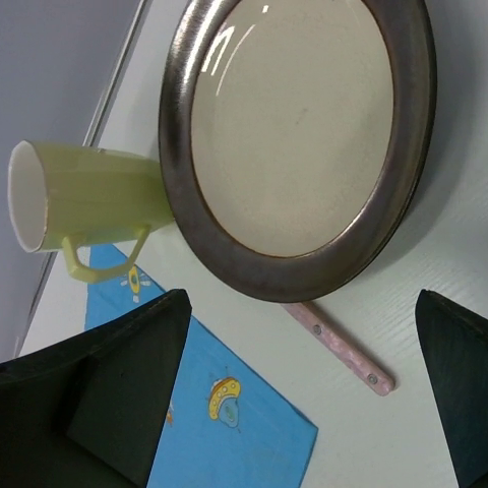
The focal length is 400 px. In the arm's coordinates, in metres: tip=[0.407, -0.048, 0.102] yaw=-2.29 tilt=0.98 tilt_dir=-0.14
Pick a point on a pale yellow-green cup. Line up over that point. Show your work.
Pale yellow-green cup: at (74, 197)
Spot straight below the gripper: (414, 267)
Gap right in the picture ≈ -0.207 m
Gap up in the picture ≈ 0.042 m
Picture right, in the arm's axes = (cos(yaw), sin(yaw)) = (cos(-2.29), sin(-2.29)) = (-0.659, -0.752)
Picture up, in the arm's axes = (-sin(yaw), cos(yaw)) = (0.752, -0.659)
Move = gap right × picture right + gap up × picture up = -0.207 × (-0.659, -0.752) + 0.042 × (0.752, -0.659) = (0.168, 0.128) m
Target = tip + move = (0.407, -0.048) + (0.168, 0.128) = (0.575, 0.080) m
Length of the move = √(0.168² + 0.128²) = 0.211 m
Lined up before moving (within 0.02 m)? 0.211 ≥ 0.02, so no
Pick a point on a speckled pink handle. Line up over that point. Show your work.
Speckled pink handle: at (307, 314)
Spot straight below the gripper: (414, 267)
Gap right in the picture ≈ -0.071 m
Gap up in the picture ≈ -0.037 m
Picture right, in the arm's axes = (cos(yaw), sin(yaw)) = (cos(-2.29), sin(-2.29)) = (-0.659, -0.752)
Picture up, in the arm's axes = (-sin(yaw), cos(yaw)) = (0.752, -0.659)
Move = gap right × picture right + gap up × picture up = -0.071 × (-0.659, -0.752) + (-0.037) × (0.752, -0.659) = (0.019, 0.078) m
Target = tip + move = (0.407, -0.048) + (0.019, 0.078) = (0.426, 0.030) m
Length of the move = √(0.019² + 0.078²) = 0.080 m
Lined up before moving (within 0.02 m)? 0.080 ≥ 0.02, so no
